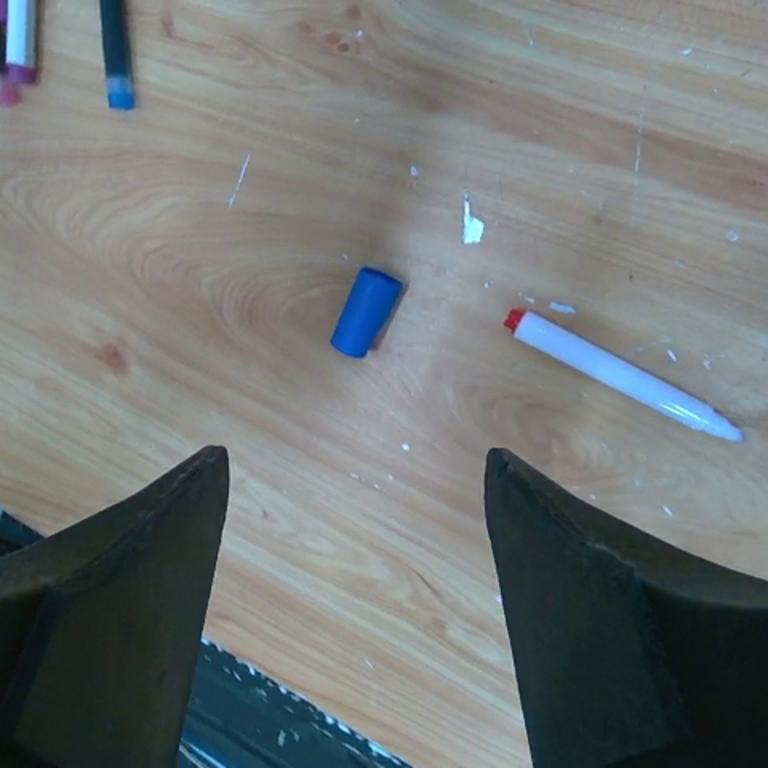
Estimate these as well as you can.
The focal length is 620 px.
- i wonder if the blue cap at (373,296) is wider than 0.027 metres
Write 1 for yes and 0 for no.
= 0
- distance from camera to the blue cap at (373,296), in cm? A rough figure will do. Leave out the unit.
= 22
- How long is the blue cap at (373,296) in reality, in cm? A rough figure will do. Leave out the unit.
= 3
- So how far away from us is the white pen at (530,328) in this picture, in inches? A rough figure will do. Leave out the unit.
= 8
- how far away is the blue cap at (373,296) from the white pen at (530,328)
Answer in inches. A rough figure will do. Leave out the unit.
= 2
